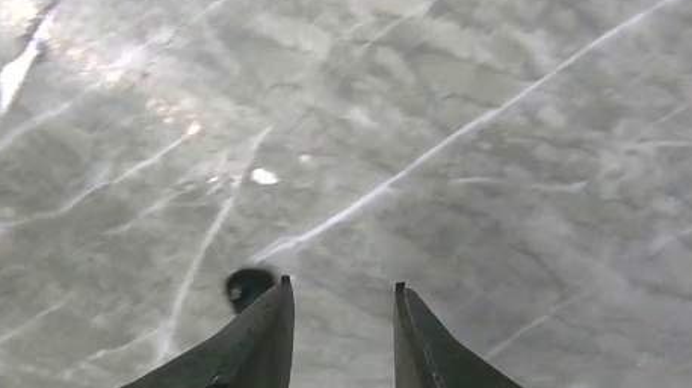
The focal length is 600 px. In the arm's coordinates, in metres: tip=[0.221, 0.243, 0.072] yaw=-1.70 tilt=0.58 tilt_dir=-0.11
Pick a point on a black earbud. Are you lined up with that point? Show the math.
Black earbud: pixel (248, 284)
Spot straight below the gripper: (351, 228)
Error right in the image ≈ -0.037 m
Error up in the image ≈ -0.021 m
Image right, in the arm's axes = (cos(yaw), sin(yaw)) = (cos(-1.70), sin(-1.70)) = (-0.129, -0.992)
Image up, in the arm's axes = (-sin(yaw), cos(yaw)) = (0.992, -0.129)
Move = error right * image right + error up * image up = -0.037 * (-0.129, -0.992) + (-0.021) * (0.992, -0.129) = (-0.016, 0.039) m
New position = tip + move = (0.221, 0.243) + (-0.016, 0.039) = (0.205, 0.282) m
Distance to move = sqrt((-0.016)^2 + 0.039^2) = 0.042 m
Lined up (within 0.02 m)? 0.042 >= 0.02, so no
